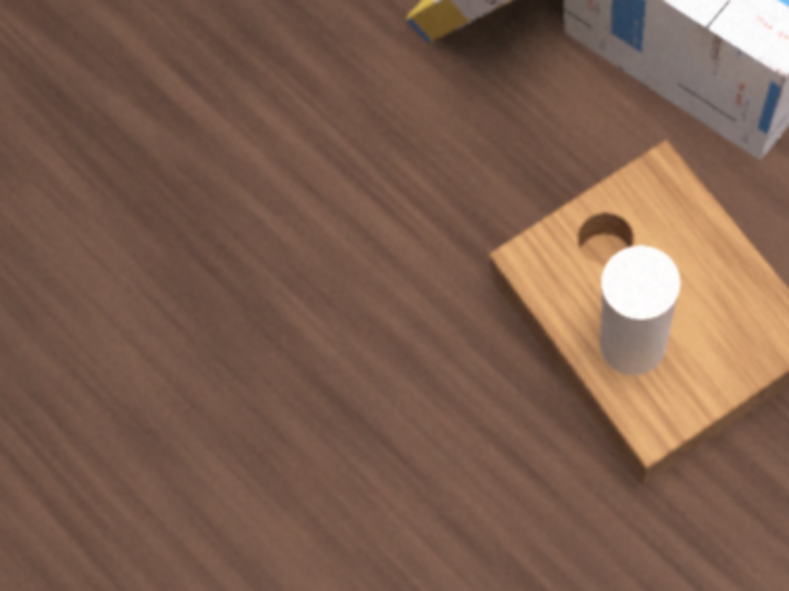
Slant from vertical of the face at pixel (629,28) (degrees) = 0
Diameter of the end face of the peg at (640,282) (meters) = 0.02
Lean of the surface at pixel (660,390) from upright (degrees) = 90
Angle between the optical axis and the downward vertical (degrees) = 23
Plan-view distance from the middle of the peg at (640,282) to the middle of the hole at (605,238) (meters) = 0.03
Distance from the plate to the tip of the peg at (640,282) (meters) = 0.05
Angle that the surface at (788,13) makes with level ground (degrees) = 0
